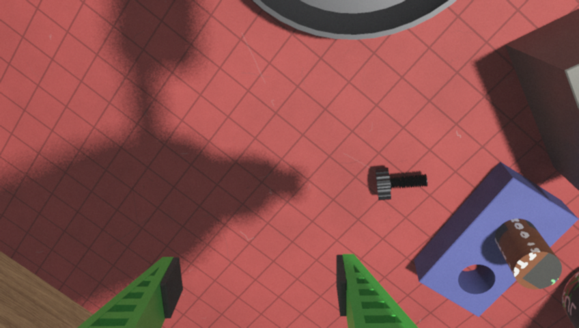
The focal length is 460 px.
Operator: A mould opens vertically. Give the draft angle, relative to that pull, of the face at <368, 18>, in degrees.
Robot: 24
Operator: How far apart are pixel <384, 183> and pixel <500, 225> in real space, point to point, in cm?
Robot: 6.9
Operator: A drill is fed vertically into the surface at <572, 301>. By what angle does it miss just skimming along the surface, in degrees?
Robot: 0
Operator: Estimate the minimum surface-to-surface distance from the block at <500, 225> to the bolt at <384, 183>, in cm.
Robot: 2.9
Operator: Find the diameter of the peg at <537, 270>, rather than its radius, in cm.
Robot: 2.2
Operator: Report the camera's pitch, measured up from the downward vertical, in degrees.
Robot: 23
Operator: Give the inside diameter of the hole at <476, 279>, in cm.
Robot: 2.1
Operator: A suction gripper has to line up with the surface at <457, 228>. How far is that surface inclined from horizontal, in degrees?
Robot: 90
